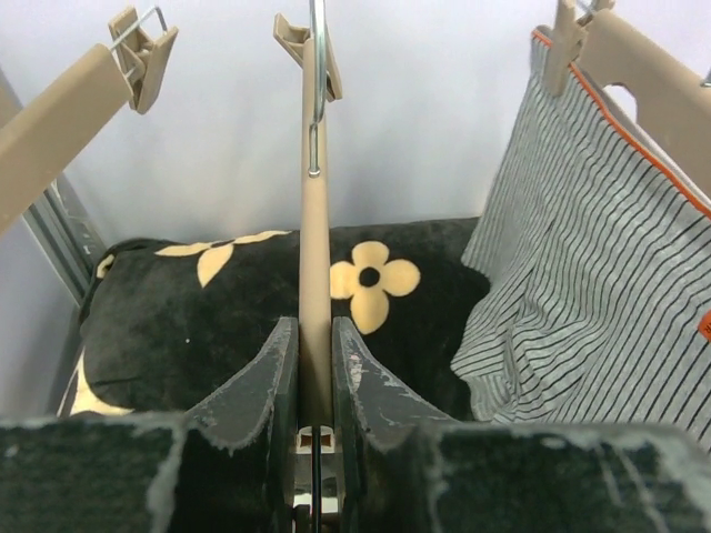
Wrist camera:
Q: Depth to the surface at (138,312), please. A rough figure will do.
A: 487 mm
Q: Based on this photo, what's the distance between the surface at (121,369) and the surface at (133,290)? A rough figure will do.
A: 99 mm
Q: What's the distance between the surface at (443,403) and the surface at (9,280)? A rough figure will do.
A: 458 mm
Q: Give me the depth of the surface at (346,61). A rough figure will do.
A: 500 mm
